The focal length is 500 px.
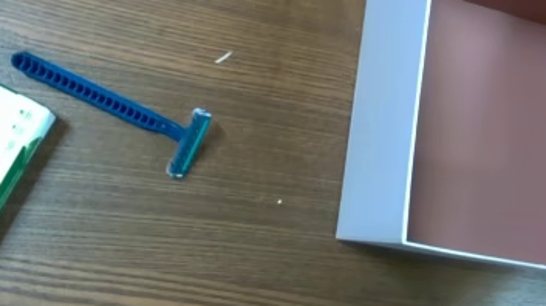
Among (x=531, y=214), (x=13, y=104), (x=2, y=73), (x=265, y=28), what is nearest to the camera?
(x=13, y=104)

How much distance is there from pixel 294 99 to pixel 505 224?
0.175 metres

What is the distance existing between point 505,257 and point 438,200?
0.066 meters

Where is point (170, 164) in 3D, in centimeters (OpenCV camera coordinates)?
(-6.1, 0.7, 30.3)

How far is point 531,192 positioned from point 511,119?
55 mm

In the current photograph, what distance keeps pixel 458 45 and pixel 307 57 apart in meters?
0.115

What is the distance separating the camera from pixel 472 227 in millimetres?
343

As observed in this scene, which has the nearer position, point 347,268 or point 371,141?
point 371,141

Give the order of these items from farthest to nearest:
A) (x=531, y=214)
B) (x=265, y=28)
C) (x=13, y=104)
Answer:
(x=531, y=214) → (x=265, y=28) → (x=13, y=104)

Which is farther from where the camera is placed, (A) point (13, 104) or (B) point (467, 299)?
(B) point (467, 299)

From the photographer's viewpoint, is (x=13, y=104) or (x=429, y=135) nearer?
(x=13, y=104)

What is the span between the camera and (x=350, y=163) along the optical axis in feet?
1.047

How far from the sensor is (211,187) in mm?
310

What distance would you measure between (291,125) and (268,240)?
7.5cm

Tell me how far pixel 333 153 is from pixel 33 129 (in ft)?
0.583

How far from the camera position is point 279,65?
332 millimetres

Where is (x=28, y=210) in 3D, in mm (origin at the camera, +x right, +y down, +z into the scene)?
(-138, 33, 287)

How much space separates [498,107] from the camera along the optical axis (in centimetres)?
36.3

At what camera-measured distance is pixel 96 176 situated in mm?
297

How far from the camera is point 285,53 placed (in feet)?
1.097

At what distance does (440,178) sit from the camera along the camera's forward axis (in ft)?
1.126

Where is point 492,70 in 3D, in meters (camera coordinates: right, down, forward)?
(0.162, -0.061, 0.366)

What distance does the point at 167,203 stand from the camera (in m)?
0.304
